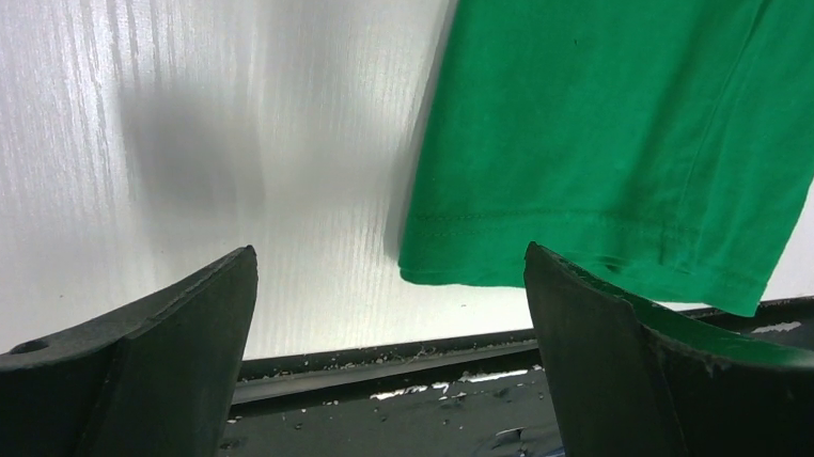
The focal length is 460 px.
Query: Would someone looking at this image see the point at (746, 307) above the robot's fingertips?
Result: No.
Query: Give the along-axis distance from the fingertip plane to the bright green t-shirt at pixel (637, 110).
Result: Approx. 7.1 centimetres.
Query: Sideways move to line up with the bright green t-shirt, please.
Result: Right 10.3 centimetres.
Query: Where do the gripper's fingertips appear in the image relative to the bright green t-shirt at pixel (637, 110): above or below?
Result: Below.
